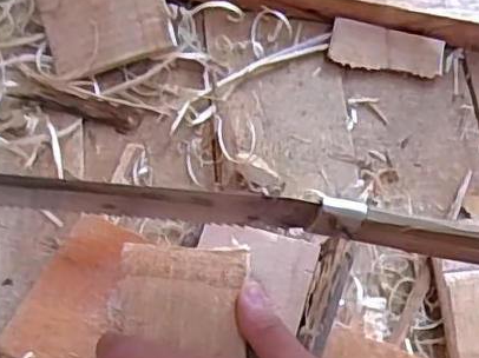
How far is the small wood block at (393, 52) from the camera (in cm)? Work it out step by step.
Endpoints: (329, 39), (443, 65)
Real span ≈ 8.2 cm
Apparent span = √((443 - 329)² + (65 - 39)²) = 117 px
Focal length ≈ 680 px
Depth = focal length · real span / apparent span = 680 · 8.2 / 117 = 47.7 cm
